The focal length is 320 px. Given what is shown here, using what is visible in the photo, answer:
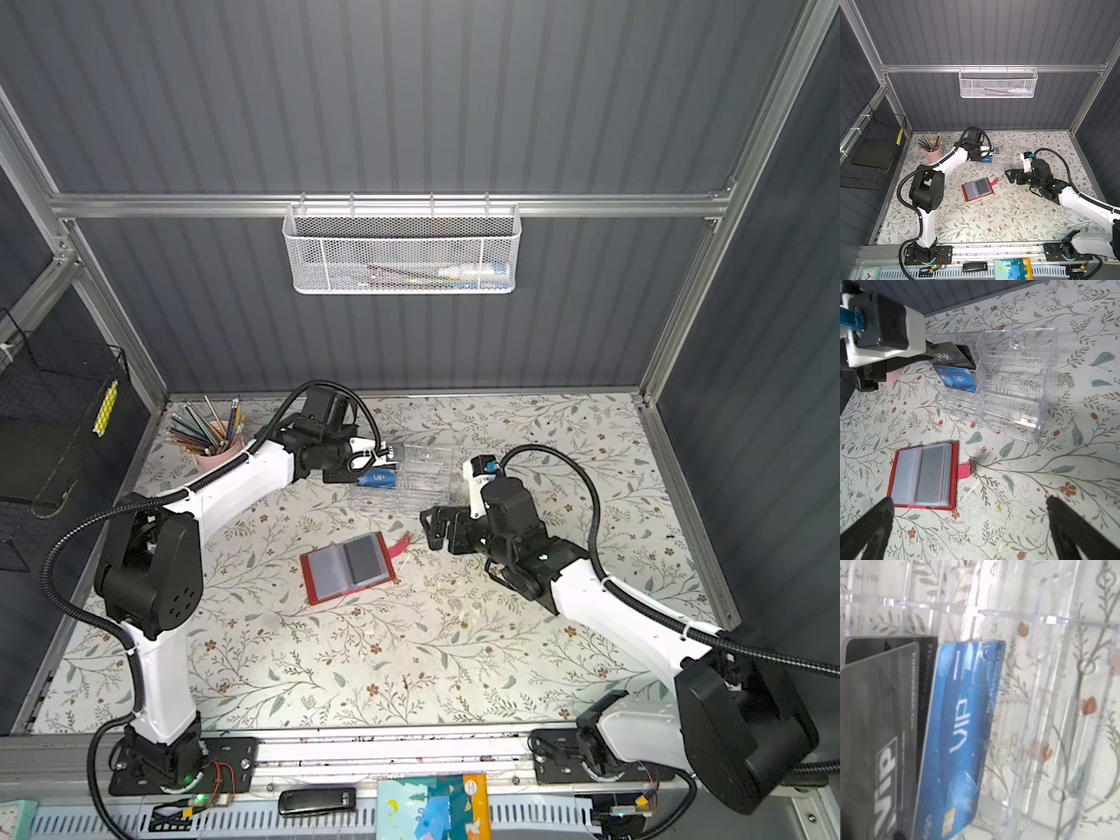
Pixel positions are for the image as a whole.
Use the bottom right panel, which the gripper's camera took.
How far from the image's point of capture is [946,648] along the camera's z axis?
4.50 inches

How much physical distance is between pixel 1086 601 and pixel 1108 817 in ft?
0.314

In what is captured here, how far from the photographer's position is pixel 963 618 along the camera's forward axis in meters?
0.186

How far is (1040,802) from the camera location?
0.196 meters

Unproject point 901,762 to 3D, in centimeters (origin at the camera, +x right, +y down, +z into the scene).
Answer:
(-2.5, 1.9, 10.3)

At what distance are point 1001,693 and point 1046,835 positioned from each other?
72 millimetres

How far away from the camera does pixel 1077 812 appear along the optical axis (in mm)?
192

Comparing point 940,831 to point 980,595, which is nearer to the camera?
point 940,831

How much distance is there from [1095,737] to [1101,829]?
0.138 feet

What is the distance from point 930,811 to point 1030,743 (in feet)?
0.248

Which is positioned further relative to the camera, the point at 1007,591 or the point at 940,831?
the point at 1007,591

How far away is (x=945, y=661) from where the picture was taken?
0.115 meters

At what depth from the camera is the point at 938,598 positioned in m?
0.187

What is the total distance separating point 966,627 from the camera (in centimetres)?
18.6

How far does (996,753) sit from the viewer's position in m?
0.196

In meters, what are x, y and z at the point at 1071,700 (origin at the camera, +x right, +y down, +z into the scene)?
(0.040, -0.001, 0.182)
